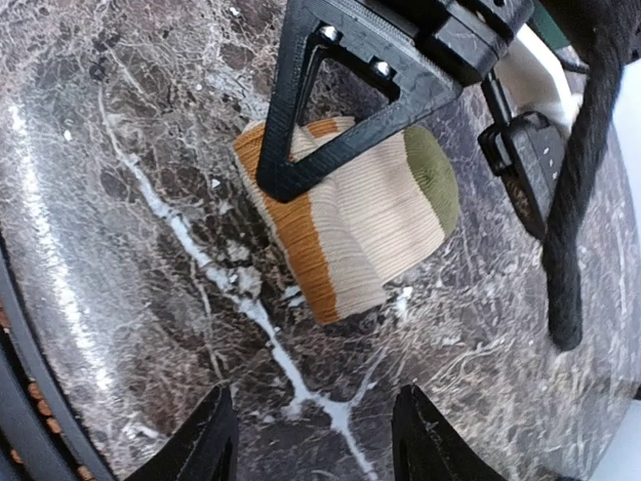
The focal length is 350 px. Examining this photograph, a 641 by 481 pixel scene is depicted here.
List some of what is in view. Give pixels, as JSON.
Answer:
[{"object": "tan sock", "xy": [354, 230]}]

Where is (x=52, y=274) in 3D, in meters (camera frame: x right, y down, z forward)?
(-0.109, 0.014, 0.114)

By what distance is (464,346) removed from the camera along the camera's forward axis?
0.207m

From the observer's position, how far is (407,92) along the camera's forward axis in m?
0.104

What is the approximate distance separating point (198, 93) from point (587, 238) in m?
0.388

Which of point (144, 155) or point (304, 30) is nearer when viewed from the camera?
point (304, 30)

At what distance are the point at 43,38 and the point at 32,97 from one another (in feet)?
0.109

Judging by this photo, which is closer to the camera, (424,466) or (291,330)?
(424,466)

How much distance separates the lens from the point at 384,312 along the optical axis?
0.181 metres

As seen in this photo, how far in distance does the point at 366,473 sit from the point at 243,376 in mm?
98

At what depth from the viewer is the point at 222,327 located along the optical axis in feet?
0.475

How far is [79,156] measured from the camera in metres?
0.122

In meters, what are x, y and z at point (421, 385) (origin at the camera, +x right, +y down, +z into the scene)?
(0.060, 0.085, 0.190)

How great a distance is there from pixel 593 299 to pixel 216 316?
39.2 cm

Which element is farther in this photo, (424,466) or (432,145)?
(432,145)

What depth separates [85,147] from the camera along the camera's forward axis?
123 mm

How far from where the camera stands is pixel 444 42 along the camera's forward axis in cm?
8.1

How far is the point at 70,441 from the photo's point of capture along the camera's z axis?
10.9cm
